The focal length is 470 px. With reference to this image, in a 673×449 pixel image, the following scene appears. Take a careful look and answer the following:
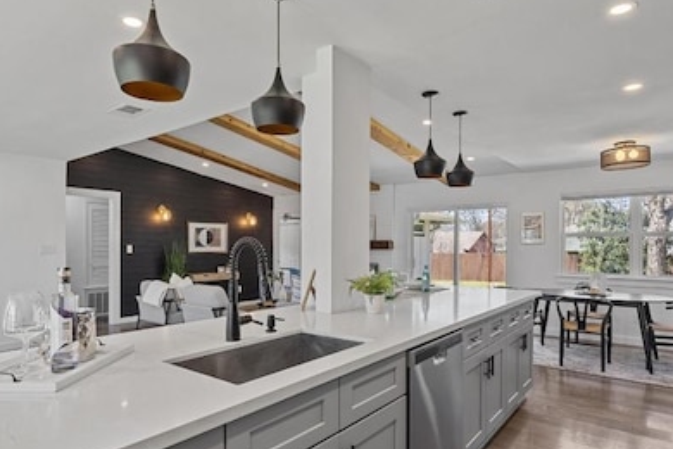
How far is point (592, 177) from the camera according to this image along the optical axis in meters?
6.44

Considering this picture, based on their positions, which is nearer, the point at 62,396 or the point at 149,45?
the point at 62,396

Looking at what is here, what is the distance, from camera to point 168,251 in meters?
8.19

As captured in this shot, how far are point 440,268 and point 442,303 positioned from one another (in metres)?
5.26

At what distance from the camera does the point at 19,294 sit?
1.43 metres

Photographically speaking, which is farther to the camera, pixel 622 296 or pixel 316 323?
pixel 622 296

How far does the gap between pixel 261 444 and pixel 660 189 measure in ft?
21.3

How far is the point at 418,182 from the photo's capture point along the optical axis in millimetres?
8377

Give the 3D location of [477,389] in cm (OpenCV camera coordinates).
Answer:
(80, 94, 261)

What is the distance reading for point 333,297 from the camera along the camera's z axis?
2.78m

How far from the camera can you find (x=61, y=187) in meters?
6.20

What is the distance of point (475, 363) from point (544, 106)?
7.89ft

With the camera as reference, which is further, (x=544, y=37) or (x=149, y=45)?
(x=544, y=37)

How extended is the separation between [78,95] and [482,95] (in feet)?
10.4

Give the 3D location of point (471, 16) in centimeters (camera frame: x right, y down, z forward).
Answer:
(69, -105, 243)

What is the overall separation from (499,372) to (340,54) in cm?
222

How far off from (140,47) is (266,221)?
8.78 metres

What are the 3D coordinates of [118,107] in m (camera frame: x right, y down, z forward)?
(-1.90, -1.01, 4.16)

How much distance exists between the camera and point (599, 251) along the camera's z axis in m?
6.43

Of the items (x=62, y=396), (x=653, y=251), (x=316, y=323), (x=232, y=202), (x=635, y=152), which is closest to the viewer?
(x=62, y=396)

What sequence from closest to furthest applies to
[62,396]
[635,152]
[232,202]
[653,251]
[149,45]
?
1. [62,396]
2. [149,45]
3. [635,152]
4. [653,251]
5. [232,202]

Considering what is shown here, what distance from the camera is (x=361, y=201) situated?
10.1ft

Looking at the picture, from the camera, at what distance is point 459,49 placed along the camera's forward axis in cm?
282
